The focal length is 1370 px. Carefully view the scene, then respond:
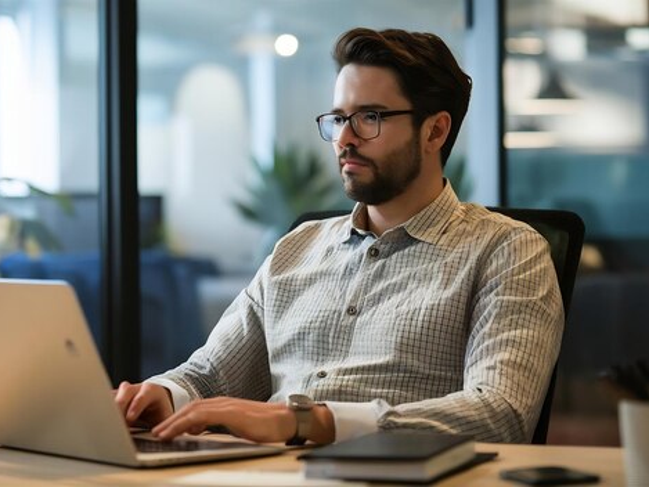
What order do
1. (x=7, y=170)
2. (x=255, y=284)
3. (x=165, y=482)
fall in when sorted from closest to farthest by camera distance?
(x=165, y=482) → (x=255, y=284) → (x=7, y=170)

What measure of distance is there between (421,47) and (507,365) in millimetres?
671

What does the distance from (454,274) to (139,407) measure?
60cm

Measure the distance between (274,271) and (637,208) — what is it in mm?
2190

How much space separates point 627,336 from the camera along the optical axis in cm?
456

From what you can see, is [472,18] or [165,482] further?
[472,18]

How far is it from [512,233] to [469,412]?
42cm

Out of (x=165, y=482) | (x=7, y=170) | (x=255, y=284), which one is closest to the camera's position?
(x=165, y=482)

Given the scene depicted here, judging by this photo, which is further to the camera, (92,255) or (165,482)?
(92,255)

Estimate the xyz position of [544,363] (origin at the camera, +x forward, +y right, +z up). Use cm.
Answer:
(228, 36, -20)

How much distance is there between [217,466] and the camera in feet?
5.98

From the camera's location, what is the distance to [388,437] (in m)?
1.77

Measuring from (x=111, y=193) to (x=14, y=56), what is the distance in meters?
0.51

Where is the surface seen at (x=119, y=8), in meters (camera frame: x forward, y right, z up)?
(4.20, -0.63, 0.72)

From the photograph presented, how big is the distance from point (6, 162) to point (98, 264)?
43cm

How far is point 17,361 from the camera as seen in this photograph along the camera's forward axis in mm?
1876

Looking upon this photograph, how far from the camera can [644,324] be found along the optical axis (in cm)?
455

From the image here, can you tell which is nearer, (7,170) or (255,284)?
(255,284)

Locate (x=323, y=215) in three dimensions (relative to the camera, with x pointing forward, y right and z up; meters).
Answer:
(2.81, 0.00, 0.06)

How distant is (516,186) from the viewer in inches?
184

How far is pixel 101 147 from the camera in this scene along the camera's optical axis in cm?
424

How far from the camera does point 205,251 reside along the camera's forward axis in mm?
4460

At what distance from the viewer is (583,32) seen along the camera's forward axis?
4.60 m
